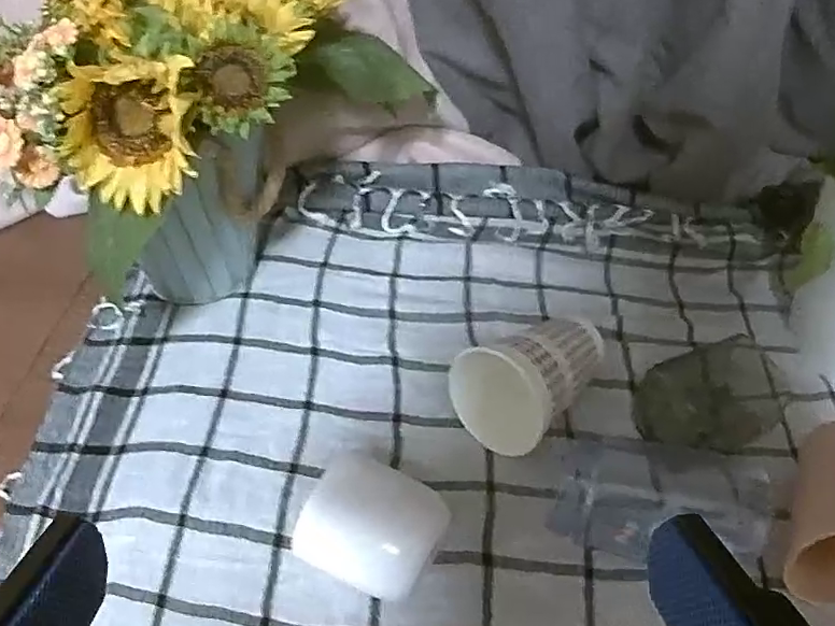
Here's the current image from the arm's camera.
In this frame rotated by 180 degrees, is the patterned paper cup located at (523, 384) to the right or left of the sunflower vase?
left

Which side of the patterned paper cup located at (523, 384), left or right in the camera view, faces away from the sunflower vase?
right

